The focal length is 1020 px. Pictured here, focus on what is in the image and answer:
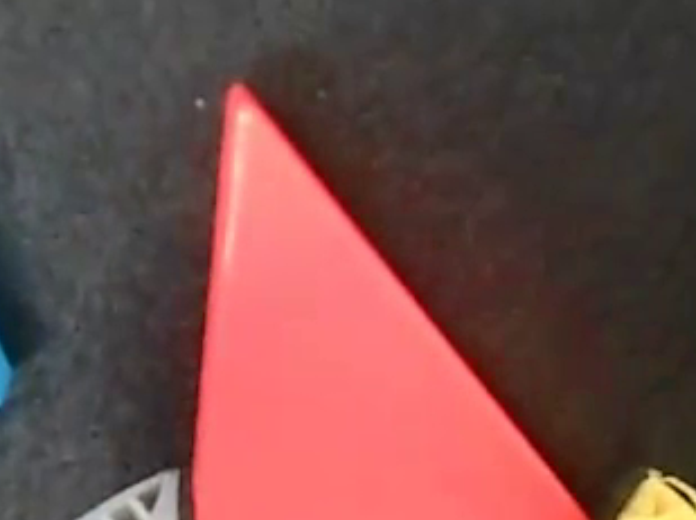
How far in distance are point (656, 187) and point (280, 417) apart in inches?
1.76

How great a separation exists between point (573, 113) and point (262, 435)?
45 mm

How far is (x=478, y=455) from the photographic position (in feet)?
0.357

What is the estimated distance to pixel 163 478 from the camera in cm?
11.1

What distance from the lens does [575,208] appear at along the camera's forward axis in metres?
0.108

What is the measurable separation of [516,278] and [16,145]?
0.053 metres

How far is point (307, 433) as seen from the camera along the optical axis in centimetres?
10.6

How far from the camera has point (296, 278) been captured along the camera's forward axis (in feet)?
0.333

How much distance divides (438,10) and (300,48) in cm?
1.3

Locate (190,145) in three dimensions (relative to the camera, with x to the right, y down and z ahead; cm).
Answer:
(-1.6, -1.1, 10.2)

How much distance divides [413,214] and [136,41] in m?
0.032

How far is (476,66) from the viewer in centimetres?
10.3

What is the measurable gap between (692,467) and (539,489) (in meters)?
0.020

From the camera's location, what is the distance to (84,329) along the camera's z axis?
10.8cm

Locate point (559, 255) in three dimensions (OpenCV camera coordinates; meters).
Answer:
(0.022, 0.000, 0.109)

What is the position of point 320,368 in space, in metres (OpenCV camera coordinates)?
(-0.003, 0.011, 0.104)

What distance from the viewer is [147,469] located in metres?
0.113

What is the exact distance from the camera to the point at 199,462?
0.351 ft
